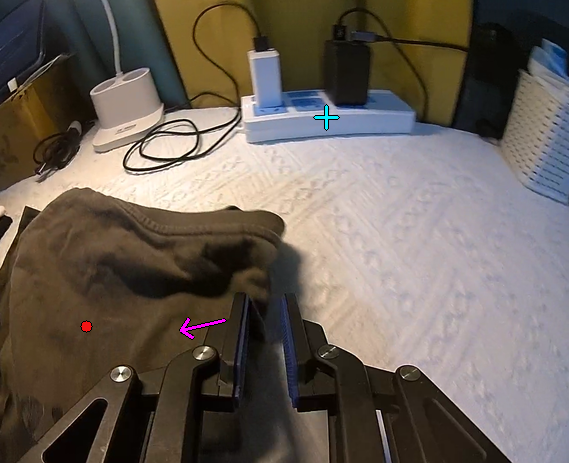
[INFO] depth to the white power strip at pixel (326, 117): 24.1 cm
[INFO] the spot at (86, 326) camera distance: 10.9 cm
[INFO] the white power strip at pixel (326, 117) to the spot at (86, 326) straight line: 25.8 cm
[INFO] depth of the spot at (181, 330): 11.9 cm
